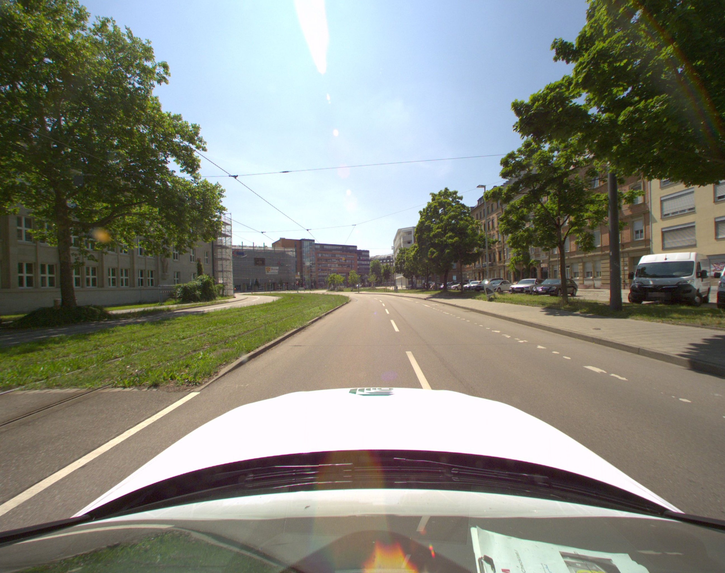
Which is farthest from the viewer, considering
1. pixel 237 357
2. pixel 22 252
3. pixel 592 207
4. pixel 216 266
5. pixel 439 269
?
pixel 216 266

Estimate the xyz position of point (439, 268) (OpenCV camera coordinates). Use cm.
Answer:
(963, -216, 3623)

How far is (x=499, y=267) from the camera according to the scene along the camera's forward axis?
5418cm

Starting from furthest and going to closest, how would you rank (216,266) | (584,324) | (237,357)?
(216,266)
(584,324)
(237,357)

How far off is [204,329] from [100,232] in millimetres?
15591

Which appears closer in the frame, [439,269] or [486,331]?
[486,331]

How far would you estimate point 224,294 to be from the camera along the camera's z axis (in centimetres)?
4106

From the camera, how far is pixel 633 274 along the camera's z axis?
13476mm

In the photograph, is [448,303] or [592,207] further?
[448,303]

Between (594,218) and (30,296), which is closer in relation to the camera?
(594,218)

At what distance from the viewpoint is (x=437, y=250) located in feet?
97.3

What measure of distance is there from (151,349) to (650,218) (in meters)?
37.3

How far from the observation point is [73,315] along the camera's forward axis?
14.7 m

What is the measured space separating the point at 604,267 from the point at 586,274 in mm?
2917

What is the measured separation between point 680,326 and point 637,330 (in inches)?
51.9

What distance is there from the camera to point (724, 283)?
979cm

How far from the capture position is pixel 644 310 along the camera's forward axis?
10434mm

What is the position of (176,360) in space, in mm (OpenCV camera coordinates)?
(-3890, 1521, 5524)

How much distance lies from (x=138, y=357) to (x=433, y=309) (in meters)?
15.4

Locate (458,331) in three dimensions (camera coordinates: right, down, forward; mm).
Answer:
(3084, 1560, 9205)

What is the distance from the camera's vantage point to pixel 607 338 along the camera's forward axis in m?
6.99

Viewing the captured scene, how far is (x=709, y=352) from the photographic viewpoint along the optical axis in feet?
17.4

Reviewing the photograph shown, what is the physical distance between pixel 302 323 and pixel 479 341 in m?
6.36
